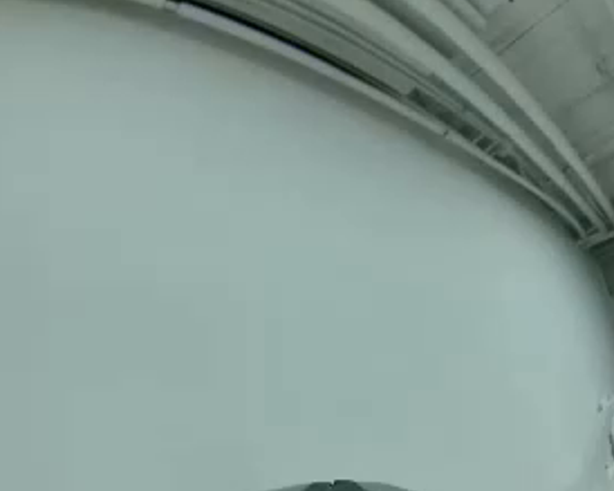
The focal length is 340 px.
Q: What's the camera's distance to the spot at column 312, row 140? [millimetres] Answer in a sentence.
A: Seen from the camera, the spot at column 312, row 140 lies at a depth of 1146 millimetres.
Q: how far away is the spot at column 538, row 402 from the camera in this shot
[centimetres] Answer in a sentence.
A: The z-distance from the camera to the spot at column 538, row 402 is 116.3 centimetres.
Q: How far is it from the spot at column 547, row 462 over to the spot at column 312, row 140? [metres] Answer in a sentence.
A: The estimated distance from the spot at column 312, row 140 to the spot at column 547, row 462 is 1.578 metres.
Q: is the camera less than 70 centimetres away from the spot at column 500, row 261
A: No.
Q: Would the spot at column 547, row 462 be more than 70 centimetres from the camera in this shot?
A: Yes.
